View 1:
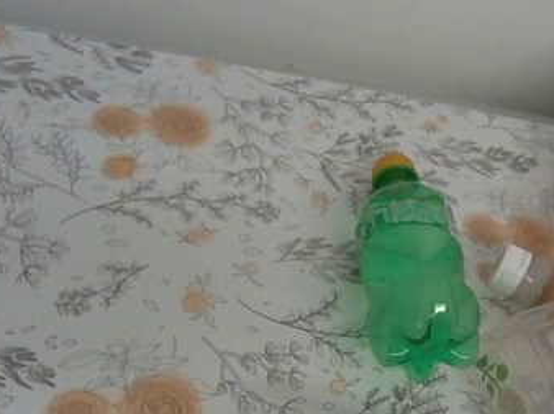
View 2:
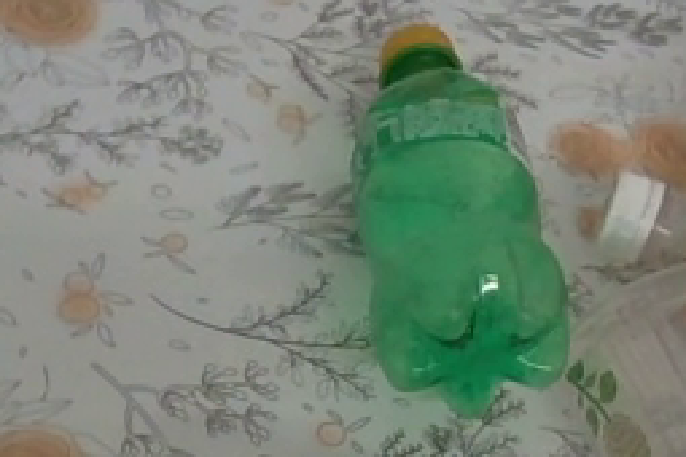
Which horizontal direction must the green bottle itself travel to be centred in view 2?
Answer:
Left.
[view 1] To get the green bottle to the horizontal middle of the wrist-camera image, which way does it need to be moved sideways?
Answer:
Left.
